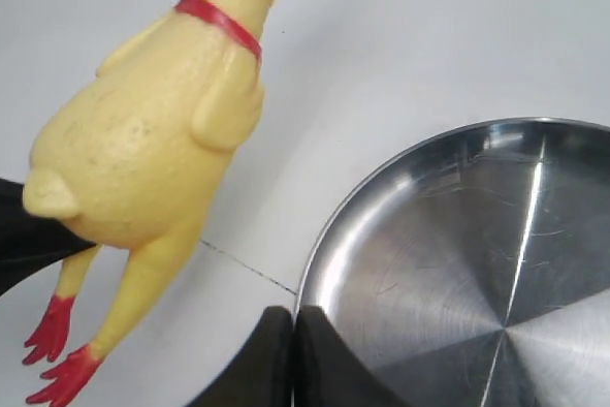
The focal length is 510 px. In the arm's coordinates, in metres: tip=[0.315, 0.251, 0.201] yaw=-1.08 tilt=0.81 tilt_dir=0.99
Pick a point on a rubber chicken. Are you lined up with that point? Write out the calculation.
Rubber chicken: pixel (131, 160)
Going straight down, the gripper lands at: (440, 393)
Gap right in the picture: about -0.086 m
Gap up in the picture: about 0.086 m
Picture right, in the arm's axes = (cos(yaw), sin(yaw)) = (cos(-1.08), sin(-1.08)) = (0.471, -0.882)
Picture up, in the arm's axes = (-sin(yaw), cos(yaw)) = (0.882, 0.471)
Move = gap right * picture right + gap up * picture up = -0.086 * (0.471, -0.882) + 0.086 * (0.882, 0.471) = (0.035, 0.116) m
Target = tip + move = (0.315, 0.251) + (0.035, 0.116) = (0.350, 0.367) m
Distance to move = sqrt(0.035^2 + 0.116^2) = 0.121 m
Lined up (within 0.02 m)? 0.121 >= 0.02, so no
